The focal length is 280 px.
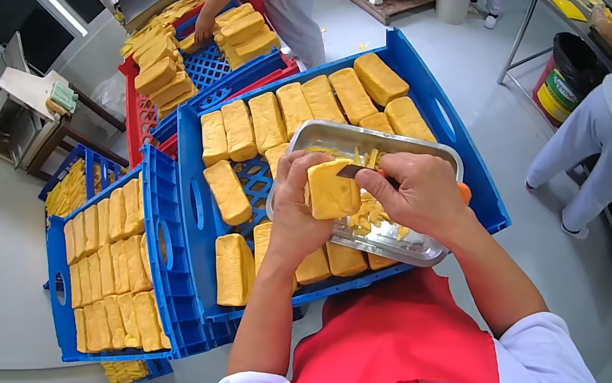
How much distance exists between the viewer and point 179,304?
21.19 inches

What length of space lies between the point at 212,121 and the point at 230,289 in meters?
0.38

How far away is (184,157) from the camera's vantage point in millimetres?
549

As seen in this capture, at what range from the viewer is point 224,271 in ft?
1.63

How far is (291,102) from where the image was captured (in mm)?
589

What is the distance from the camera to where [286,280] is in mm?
328

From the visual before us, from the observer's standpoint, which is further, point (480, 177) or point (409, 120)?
point (409, 120)

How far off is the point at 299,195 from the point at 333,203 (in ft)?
0.13

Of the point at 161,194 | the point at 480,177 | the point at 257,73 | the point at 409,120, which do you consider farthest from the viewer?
the point at 257,73

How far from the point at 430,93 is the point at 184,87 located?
0.69 meters

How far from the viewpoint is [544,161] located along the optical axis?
1.09m

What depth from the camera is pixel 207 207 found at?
57.8 cm

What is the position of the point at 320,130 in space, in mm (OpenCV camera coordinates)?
(27, -115, 518)

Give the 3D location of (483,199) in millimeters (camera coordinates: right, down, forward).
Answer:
(299, 10, 398)

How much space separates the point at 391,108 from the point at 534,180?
1254mm

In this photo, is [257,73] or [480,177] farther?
[257,73]

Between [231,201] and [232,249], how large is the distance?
0.09 meters

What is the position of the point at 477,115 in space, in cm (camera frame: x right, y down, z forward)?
(110.6, -50.7, 150.9)

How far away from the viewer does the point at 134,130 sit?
37.28 inches

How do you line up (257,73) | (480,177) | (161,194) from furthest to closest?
(257,73) > (161,194) > (480,177)

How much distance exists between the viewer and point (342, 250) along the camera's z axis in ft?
1.49

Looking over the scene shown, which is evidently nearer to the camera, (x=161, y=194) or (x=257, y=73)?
(x=161, y=194)

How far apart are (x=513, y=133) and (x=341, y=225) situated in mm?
1624
